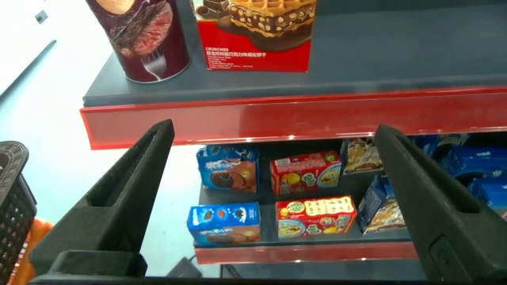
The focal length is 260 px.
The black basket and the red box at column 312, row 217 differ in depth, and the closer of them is the black basket.
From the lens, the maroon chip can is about 19.3 cm away.
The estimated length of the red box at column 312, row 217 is 14.0 cm.
